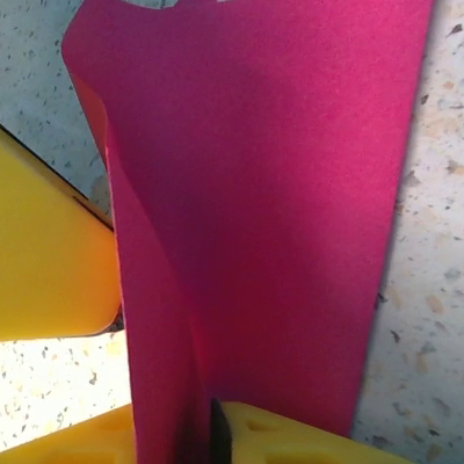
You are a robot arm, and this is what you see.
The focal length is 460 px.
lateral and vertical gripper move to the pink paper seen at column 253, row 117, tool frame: Right: 15 mm, up: 54 mm.
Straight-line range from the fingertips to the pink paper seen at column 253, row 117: 70 mm.
